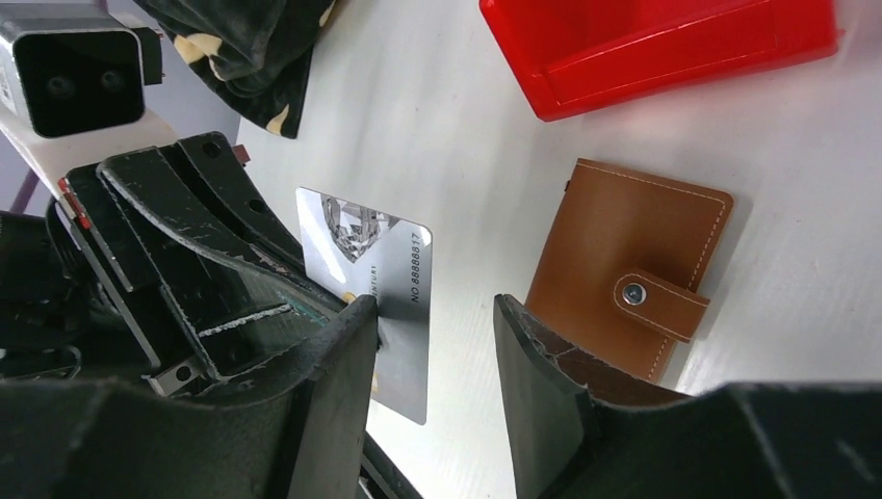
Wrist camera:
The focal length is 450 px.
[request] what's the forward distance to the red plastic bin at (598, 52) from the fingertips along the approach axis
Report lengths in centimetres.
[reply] Along where the gripper points, the separation between its tips and the red plastic bin is 11.1 centimeters.
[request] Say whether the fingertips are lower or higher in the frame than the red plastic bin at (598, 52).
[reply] The fingertips are lower in the frame.
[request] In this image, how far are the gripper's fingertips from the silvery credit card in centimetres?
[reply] From the fingertips, the distance to the silvery credit card comes to 2.9 centimeters.
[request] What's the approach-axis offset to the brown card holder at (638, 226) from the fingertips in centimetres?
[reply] Measured along the approach axis, the fingertips are short of the brown card holder by 6.0 centimeters.
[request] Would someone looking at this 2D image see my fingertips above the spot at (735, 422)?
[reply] Yes.
